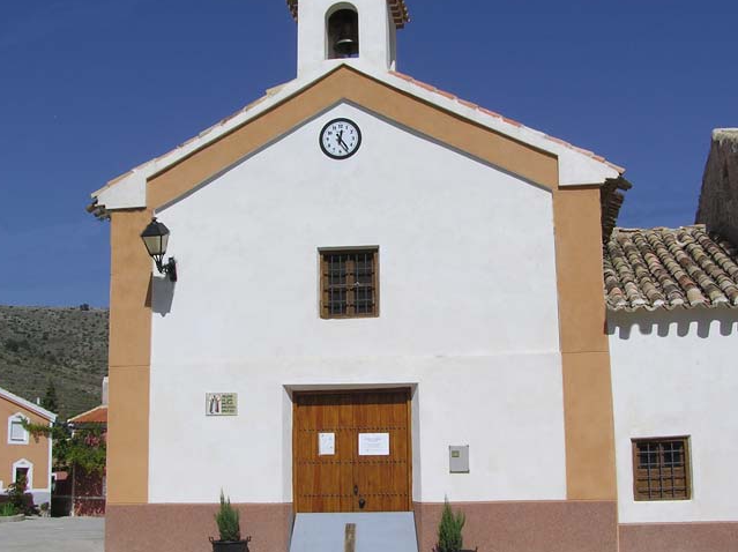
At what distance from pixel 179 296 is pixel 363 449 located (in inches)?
136

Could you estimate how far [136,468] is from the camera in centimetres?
1459

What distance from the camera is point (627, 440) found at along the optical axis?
13.7 meters

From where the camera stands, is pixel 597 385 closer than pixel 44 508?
Yes

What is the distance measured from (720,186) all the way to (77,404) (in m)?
53.5

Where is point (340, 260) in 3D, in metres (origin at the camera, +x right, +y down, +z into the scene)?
(-0.41, -0.22, 14.85)

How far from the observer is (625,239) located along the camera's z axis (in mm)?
17069

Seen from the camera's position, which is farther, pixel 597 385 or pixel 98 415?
pixel 98 415

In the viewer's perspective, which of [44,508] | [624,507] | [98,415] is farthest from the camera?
[98,415]

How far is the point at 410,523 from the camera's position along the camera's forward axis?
14191 mm

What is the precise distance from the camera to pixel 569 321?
553 inches

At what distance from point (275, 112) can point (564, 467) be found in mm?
6519

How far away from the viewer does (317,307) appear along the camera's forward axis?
47.9 ft

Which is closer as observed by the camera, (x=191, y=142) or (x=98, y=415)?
(x=191, y=142)

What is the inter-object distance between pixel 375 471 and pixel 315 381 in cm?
153

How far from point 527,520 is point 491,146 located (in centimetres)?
518

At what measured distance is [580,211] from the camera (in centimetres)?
1430

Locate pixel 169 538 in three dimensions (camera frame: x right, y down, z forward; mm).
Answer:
(-2780, 3656, 14359)

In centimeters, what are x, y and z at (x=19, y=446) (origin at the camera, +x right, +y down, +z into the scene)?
(-1550, 755, 4586)

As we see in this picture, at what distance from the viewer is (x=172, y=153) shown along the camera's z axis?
1532cm

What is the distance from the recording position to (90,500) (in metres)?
33.7

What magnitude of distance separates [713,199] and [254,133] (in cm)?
840

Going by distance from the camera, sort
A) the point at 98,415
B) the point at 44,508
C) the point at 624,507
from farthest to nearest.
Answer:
the point at 98,415
the point at 44,508
the point at 624,507
